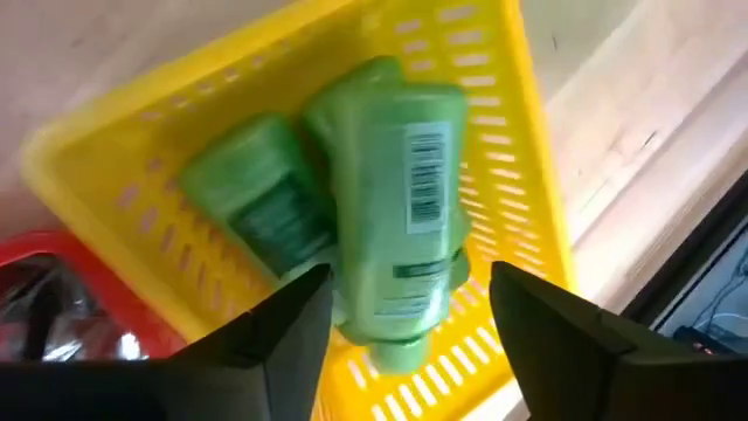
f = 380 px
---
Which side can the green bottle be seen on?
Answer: left
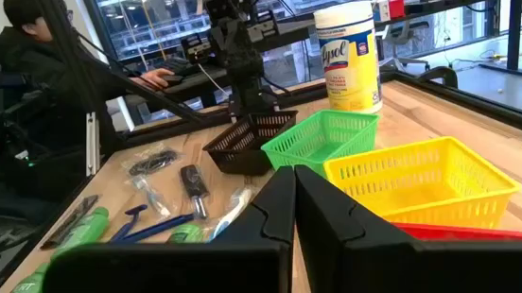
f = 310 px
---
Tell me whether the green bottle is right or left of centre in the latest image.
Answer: left
